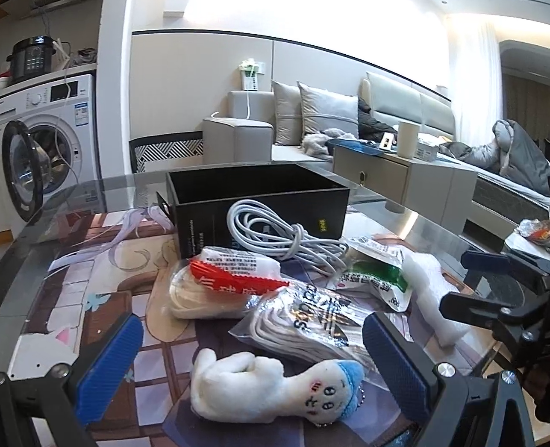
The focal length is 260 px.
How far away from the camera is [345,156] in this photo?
1.062m

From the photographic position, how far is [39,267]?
20.9cm

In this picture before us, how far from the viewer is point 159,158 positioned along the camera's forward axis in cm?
167.3

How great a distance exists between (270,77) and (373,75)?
0.999 m

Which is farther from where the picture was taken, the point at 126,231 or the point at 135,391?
the point at 126,231

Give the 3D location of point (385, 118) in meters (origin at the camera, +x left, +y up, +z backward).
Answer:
(-1.046, 0.987, -2.176)

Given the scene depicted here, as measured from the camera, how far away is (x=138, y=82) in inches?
55.38

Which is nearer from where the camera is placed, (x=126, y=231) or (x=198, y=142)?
(x=126, y=231)

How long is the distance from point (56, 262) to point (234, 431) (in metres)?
0.268

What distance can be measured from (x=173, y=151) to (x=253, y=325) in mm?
1794

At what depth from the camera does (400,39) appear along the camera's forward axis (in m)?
2.166

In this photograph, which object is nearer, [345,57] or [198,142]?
[198,142]

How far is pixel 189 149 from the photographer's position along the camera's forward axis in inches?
68.94

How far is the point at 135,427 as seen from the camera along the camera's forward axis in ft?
0.316

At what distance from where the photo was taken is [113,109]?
3.306 feet

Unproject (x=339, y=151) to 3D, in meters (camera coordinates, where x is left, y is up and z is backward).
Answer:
(-0.282, 0.315, -1.088)

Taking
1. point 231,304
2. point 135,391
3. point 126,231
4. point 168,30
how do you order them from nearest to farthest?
1. point 135,391
2. point 231,304
3. point 126,231
4. point 168,30

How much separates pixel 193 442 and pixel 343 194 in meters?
0.251

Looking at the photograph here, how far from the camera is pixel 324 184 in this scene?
1.007 feet

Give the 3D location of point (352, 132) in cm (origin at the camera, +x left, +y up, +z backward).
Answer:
(-53.9, 62.9, -168.3)

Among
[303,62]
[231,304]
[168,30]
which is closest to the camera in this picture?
[231,304]

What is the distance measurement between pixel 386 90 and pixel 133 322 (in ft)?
8.723

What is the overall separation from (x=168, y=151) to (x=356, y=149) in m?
1.297
